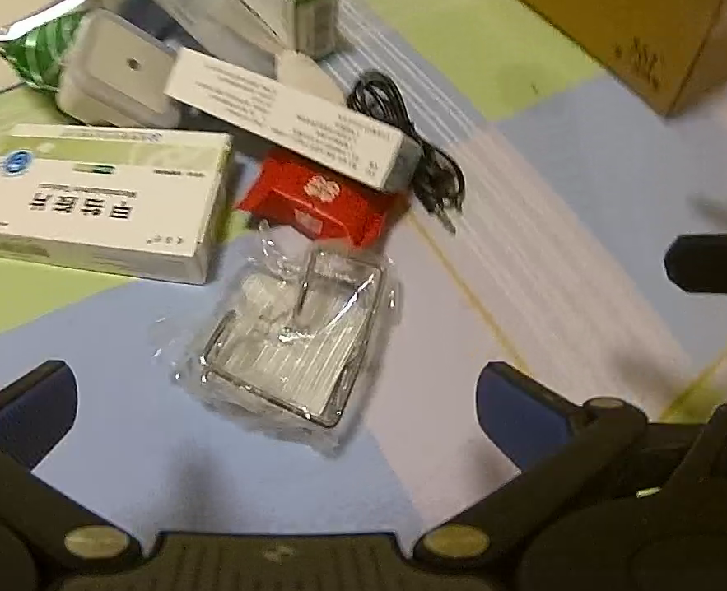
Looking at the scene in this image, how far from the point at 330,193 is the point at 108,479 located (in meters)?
0.154

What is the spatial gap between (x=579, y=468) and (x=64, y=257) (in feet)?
0.802

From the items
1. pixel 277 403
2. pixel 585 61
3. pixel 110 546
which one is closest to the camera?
pixel 110 546

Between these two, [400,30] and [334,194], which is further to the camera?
[400,30]

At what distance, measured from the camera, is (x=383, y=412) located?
247 millimetres

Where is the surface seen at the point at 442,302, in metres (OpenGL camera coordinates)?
(0.035, -0.003, -0.271)

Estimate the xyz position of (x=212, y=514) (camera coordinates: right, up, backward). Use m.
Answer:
(-0.055, -0.086, -0.222)

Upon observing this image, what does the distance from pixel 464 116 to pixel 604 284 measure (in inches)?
4.73

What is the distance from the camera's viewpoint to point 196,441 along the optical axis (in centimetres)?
23.5

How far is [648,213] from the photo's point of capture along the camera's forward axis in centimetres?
30.2

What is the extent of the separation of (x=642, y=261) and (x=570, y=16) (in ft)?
0.563

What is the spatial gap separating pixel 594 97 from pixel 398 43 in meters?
0.126

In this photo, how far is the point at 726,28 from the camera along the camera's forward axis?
0.924ft

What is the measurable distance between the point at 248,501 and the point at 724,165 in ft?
1.054

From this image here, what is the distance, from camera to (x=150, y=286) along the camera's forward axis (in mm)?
265

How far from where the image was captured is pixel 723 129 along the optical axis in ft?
1.106

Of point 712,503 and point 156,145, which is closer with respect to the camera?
point 712,503

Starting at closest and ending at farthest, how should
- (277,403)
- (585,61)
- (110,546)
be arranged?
(110,546)
(277,403)
(585,61)

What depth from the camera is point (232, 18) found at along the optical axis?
35.0cm

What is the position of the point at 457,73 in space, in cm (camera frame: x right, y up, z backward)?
(5.8, 12.8, -34.2)

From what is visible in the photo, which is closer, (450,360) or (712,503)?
(712,503)

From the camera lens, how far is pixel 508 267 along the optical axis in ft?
0.922

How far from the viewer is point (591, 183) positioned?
30.9cm
